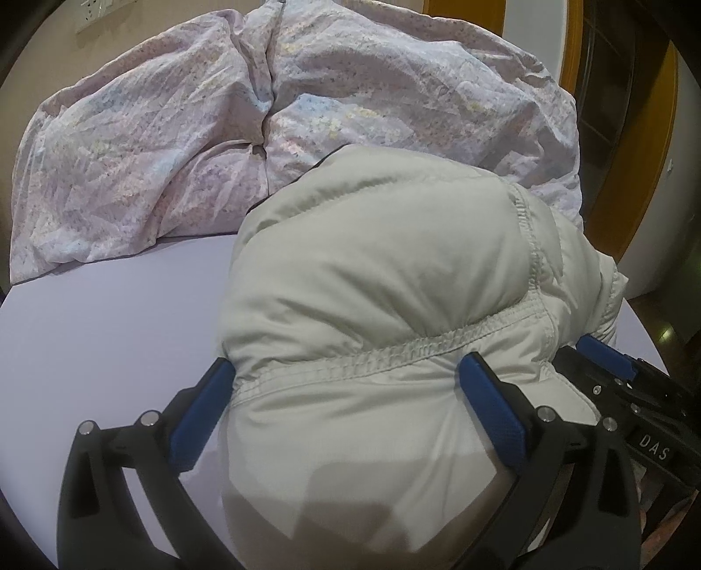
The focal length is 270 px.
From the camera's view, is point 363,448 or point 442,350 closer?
point 363,448

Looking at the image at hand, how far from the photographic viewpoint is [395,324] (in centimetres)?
10.5

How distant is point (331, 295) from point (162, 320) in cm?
17.3

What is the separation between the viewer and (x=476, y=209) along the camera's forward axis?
11.6cm

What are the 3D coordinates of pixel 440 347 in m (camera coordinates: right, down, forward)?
(0.039, 0.026, 0.109)

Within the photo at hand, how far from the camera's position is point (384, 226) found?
0.356 ft

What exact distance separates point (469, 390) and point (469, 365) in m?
0.010

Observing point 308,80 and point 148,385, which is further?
point 308,80

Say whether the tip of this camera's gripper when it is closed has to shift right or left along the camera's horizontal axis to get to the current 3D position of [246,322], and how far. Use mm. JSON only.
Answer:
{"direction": "left", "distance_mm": 41}

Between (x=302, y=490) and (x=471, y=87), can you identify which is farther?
(x=471, y=87)

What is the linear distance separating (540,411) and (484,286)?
2.46 inches

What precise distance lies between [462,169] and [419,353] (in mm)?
100

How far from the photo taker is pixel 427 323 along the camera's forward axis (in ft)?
0.355

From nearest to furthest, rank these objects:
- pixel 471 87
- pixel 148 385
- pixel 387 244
pixel 387 244, pixel 148 385, pixel 471 87

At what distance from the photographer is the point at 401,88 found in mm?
261

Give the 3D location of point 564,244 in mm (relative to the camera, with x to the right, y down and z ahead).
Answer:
(138, -26, 131)

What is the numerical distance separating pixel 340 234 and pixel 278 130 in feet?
0.856

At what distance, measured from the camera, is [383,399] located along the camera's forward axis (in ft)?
0.311

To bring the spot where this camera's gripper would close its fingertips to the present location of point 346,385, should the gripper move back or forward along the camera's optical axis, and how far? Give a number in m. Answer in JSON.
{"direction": "back", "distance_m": 0.035}

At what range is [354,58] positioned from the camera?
0.794ft

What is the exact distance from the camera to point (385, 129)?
28.9 cm

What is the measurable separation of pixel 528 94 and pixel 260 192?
448 millimetres

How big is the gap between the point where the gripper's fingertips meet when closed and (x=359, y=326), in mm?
35

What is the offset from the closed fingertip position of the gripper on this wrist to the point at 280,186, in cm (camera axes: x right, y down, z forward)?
(-8.3, -15.4, 16.9)

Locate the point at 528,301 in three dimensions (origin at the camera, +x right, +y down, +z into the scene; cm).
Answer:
(9.4, 0.8, 12.0)

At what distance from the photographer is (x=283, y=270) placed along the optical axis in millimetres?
107

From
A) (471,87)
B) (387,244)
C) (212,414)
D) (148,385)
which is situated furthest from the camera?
(471,87)
